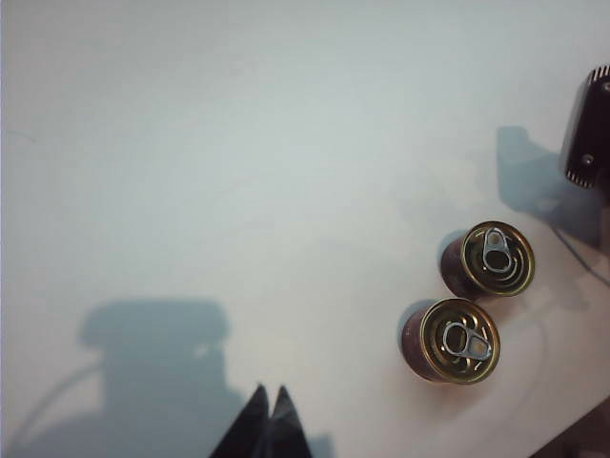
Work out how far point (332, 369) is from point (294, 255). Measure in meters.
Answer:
0.084 meters
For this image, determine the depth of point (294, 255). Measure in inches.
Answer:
12.4 inches
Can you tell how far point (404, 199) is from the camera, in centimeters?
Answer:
34.5 centimeters
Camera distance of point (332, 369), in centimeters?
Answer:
29.5 centimeters
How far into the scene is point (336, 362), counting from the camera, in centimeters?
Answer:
29.8 centimeters
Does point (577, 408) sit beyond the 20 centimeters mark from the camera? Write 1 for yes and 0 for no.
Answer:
1
